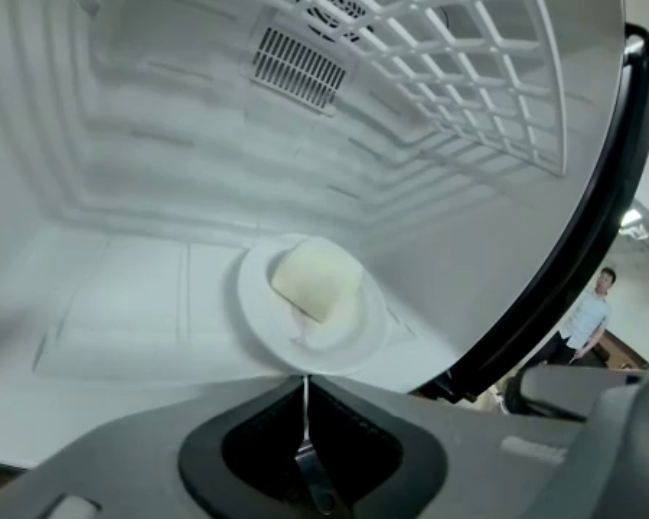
When the point at (189, 244) and the point at (351, 152) are compared by camera distance, the farther is the point at (351, 152).
The distance from the camera to the point at (488, 131) is 16.5 cm.
Of the point at (380, 134) and the point at (289, 300), the shallower in depth is the point at (289, 300).
The camera sees the point at (142, 167) at a depth of 14.9 cm.
